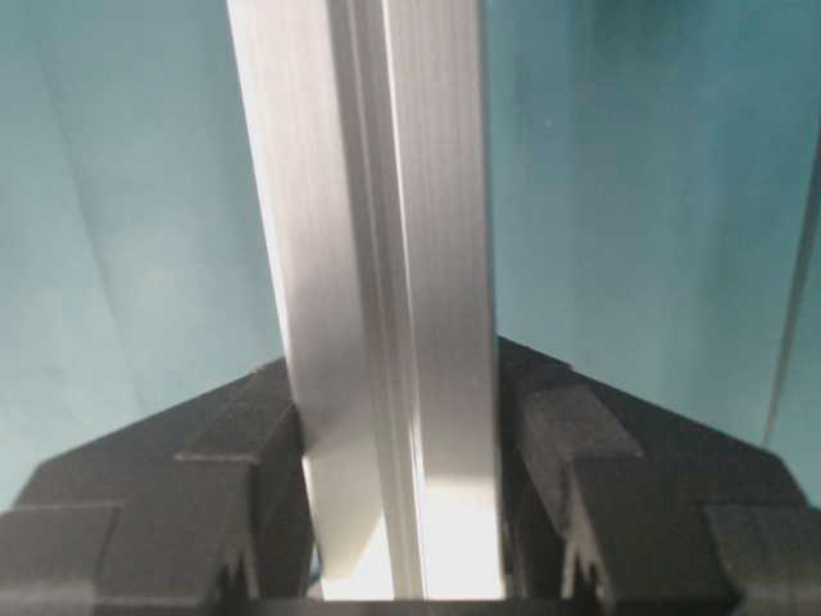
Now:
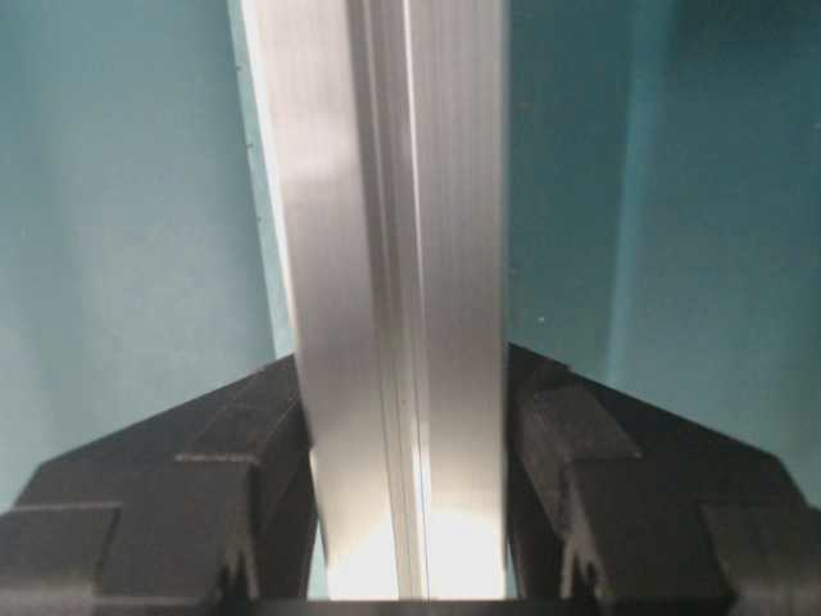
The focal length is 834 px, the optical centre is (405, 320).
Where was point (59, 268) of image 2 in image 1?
[235, 80]
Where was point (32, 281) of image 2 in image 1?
[217, 90]
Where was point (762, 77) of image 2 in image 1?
out of view
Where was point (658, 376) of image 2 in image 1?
[619, 149]
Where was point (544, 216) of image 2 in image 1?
[540, 35]
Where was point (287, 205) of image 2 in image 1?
moved
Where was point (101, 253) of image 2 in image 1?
hidden
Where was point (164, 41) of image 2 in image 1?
out of view
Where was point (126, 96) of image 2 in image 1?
out of view
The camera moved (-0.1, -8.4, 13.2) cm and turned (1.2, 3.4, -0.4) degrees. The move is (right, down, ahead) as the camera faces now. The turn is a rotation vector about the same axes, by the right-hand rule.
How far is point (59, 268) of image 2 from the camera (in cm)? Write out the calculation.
Same point in image 1: (235, 80)
Lens distortion: small
Without the rotation = (235, 80) rotated by (-1.2, -3.4, 0.4) degrees = (186, 94)
Shift in y = 94 - 268 = -174 px
Pixels from centre = 94 - 320 = -226 px
Depth = (focal length · move down - pixels from centre · move ahead) / shift = (834 · (-8.4) - (-226) · 13.2) / (-174) = (-7005.6 - (-2983.2)) / (-174) = -4022.4 / (-174) = 23.1 cm
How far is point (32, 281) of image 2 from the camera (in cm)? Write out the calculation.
Same point in image 1: (217, 90)
Lens distortion: small
Without the rotation = (217, 90) rotated by (-1.2, -3.4, 0.4) degrees = (167, 104)
Shift in y = 104 - 281 = -177 px
Pixels from centre = 104 - 320 = -216 px
Depth = (focal length · move down - pixels from centre · move ahead) / shift = (834 · (-8.4) - (-216) · 13.2) / (-177) = (-7005.6 - (-2851.2)) / (-177) = -4154.4 / (-177) = 23.5 cm
